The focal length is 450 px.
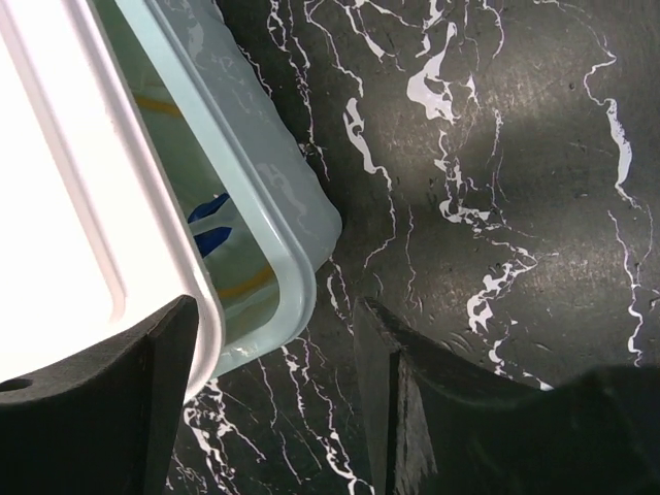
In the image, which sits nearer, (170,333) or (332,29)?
(170,333)

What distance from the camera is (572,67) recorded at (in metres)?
0.264

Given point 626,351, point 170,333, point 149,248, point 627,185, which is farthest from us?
point 626,351

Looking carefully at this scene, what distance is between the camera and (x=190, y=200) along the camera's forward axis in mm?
335

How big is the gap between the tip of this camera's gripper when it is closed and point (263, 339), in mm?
55

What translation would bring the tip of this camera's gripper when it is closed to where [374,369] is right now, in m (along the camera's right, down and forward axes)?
(0.030, 0.011, -0.038)

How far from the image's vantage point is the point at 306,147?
324 millimetres

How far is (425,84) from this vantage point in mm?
290

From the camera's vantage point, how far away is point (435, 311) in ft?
1.059

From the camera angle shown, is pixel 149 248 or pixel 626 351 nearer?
pixel 149 248

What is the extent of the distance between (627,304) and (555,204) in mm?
75

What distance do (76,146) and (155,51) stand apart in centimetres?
5.1

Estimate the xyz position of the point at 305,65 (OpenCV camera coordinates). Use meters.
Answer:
(-0.017, -0.126, 0.310)

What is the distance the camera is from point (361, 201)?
1.052 feet

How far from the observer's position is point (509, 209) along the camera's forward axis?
0.957 feet

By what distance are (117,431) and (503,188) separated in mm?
267

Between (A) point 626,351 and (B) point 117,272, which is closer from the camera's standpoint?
(B) point 117,272

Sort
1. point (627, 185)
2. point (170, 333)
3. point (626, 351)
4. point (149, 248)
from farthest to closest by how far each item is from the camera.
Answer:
point (626, 351), point (627, 185), point (149, 248), point (170, 333)

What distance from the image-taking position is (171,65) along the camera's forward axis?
17.9cm

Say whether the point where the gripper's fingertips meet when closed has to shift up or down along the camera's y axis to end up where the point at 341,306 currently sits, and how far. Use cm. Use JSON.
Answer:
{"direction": "down", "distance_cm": 2.6}

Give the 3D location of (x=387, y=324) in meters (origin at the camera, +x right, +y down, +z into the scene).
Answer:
(0.014, 0.019, 0.114)

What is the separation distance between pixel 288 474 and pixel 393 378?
1.191 ft

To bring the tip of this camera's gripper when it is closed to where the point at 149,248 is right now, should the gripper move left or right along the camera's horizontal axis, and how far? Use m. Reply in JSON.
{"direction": "left", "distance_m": 0.049}

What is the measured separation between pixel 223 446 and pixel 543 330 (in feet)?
0.992

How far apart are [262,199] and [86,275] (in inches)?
3.04

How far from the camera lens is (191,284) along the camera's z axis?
0.163 m

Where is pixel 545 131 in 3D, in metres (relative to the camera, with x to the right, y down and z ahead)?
(0.127, -0.069, 0.275)
